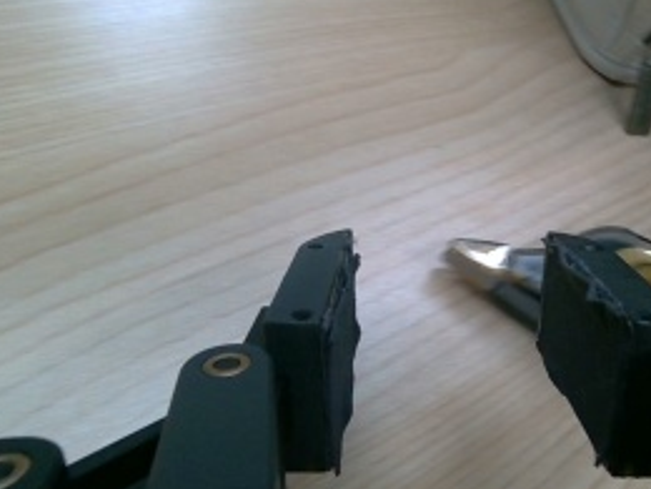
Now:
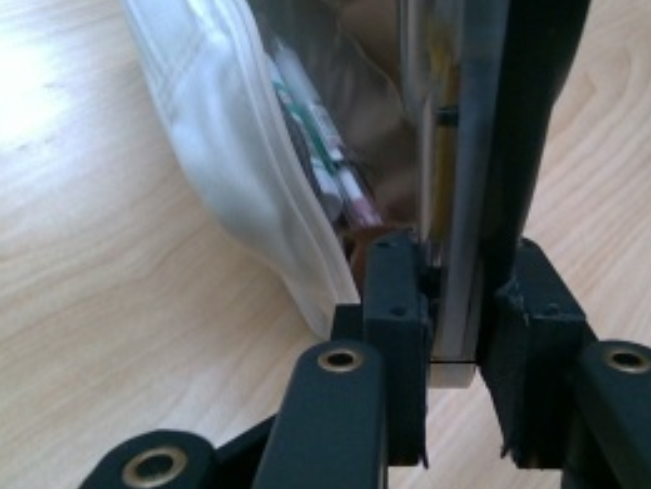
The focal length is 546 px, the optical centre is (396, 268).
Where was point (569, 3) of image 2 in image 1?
moved
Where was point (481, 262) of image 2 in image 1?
moved
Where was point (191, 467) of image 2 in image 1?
on the gripper
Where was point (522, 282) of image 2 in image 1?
on the gripper
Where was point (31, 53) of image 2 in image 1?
out of view
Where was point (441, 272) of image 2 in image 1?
moved
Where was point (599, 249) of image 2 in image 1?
out of view
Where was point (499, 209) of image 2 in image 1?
moved
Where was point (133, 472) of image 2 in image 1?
on the gripper
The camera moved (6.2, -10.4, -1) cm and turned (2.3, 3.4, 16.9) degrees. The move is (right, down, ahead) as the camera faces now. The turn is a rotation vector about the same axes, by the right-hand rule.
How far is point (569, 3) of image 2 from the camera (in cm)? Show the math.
Match in image 1: it moved, so can't triangulate
Depth ≈ 5.8 cm
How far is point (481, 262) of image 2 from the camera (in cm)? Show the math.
Match in image 1: it moved, so can't triangulate
Depth ≈ 8.3 cm
